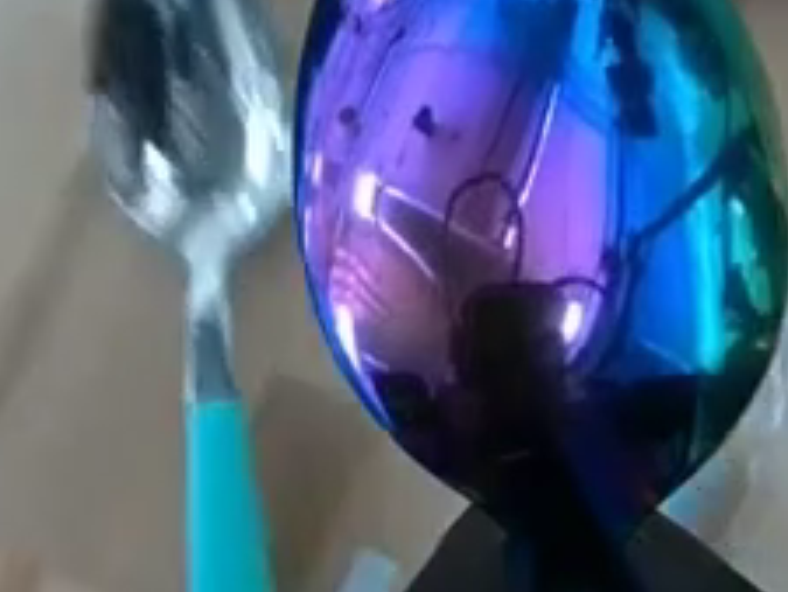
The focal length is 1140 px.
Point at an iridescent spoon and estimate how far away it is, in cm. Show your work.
Pixel: (541, 176)
Edges: (389, 430), (785, 301)
Size in pixels = √((785 − 389)² + (430 − 301)²) = 416 px
Actual size ≈ 3.5 cm
Depth = focal length × actual size ÷ size in pixels = 1140 × 3.5 ÷ 416 = 9.6 cm
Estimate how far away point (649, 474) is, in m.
0.093
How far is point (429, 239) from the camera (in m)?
0.091
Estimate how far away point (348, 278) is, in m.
0.095
